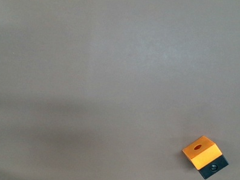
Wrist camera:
### Please tell me the depth of the point at (135, 57) as seen from the camera.
A: 61.9 cm
B: 97.1 cm
A

### Please tell me the depth of the point at (219, 83) as seen from the camera.
A: 63.1 cm
B: 258.6 cm
C: 127.8 cm
D: 523.3 cm
A

### what is distance of the point at (34, 110) to the camera
A: 41.1 cm
B: 62.3 cm
B

### Report the point-to-point distance between the point at (109, 119) and the point at (135, 57).
A: 63.4 cm
B: 27.2 cm
C: 17.8 cm
D: 41.5 cm
C

### Guess how far the point at (138, 59) is from the lens.
A: 102.0 cm
B: 61.9 cm
B

### What depth does the camera see the point at (109, 119) at?
A: 96.4 cm
B: 63.1 cm
B

